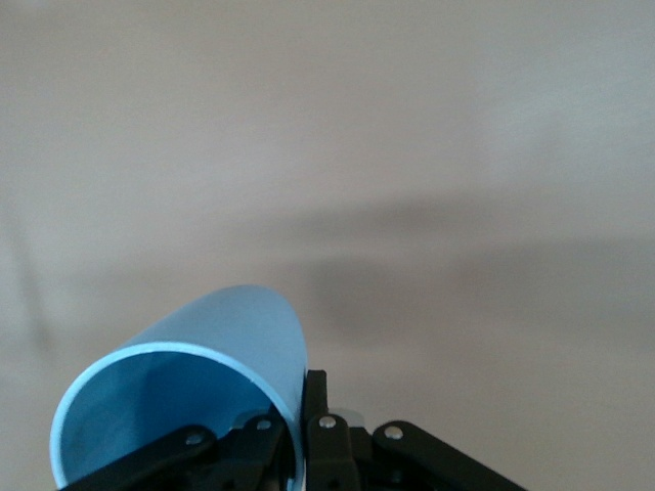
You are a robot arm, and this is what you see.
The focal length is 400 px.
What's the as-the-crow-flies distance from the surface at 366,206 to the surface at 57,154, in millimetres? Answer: I get 429 mm.
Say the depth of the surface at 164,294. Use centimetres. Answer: I'd say 48.0 cm.
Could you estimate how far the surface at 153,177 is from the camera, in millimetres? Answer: I'd estimate 448 mm.
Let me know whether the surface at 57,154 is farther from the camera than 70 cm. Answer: nope
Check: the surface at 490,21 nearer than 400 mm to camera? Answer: yep
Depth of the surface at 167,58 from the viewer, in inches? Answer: 16.0 in.
